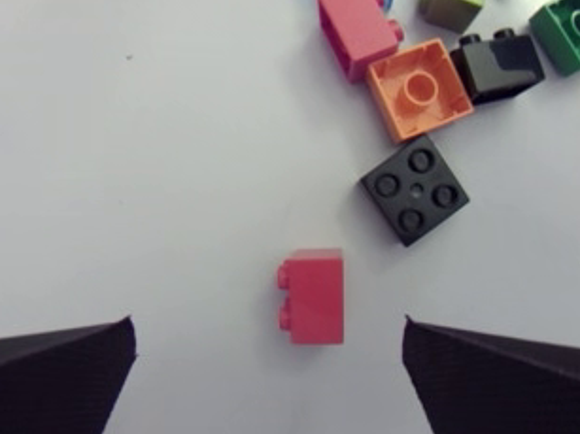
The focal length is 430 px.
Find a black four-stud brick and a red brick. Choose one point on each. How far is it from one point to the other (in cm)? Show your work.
Black four-stud brick: pixel (416, 191), depth: about 15.3 cm
Red brick: pixel (314, 297), depth: about 14.8 cm
Gap across the image: about 5.4 cm
Depth gap = 15.3 - 14.8 = 0.5 cm
Straight-line distance = sqrt(gap across the image^2 + depth gap^2) = sqrt(5.4^2 + 0.5^2) = 5.4 cm
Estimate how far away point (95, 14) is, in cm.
18.9
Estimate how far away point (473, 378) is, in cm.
7.0
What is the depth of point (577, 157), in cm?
15.7
